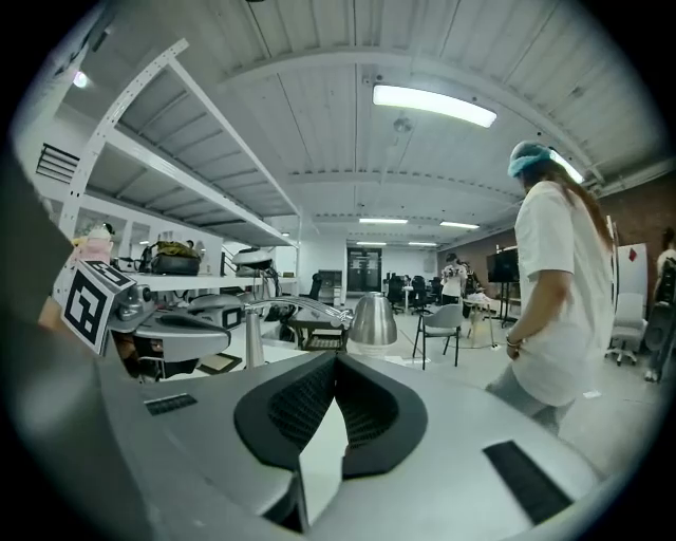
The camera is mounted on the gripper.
- How much distance separates the camera from the spot at pixel [359, 206]?
- 3.81 metres.
- Is the spot at pixel [368, 274] farther from the camera than the spot at pixel [265, 313]? (yes/no)
- Yes.
- Compute the depth of the spot at pixel [256, 142] in camera coordinates.
- 1.62 metres.
